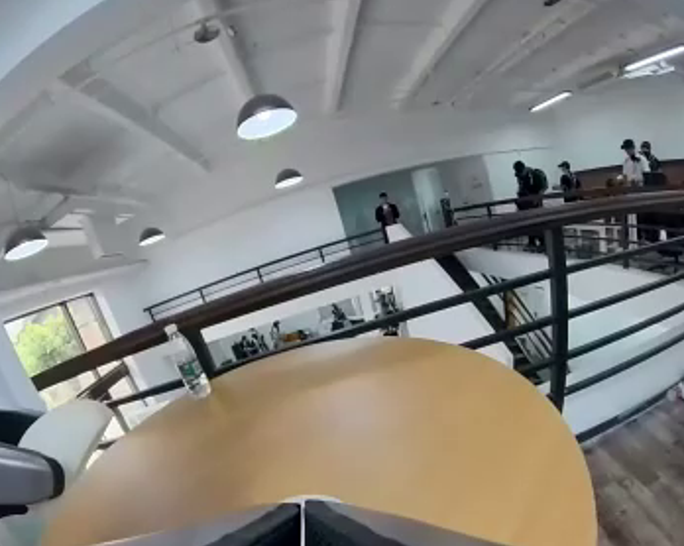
Between the spot at column 441, row 169 and the spot at column 297, row 382, the one that comes first in depth is the spot at column 297, row 382.
The depth at the spot at column 246, row 118 is 241.0 centimetres.
Seen from the camera, the spot at column 299, row 283 lies at a depth of 95.7 centimetres.
The spot at column 105, row 266 lies at roughly 511.0 centimetres from the camera.
The z-distance from the camera to the spot at column 563, row 427 is 33.9 centimetres.
The z-distance from the camera to the spot at column 460, row 493 is 28.2 centimetres.
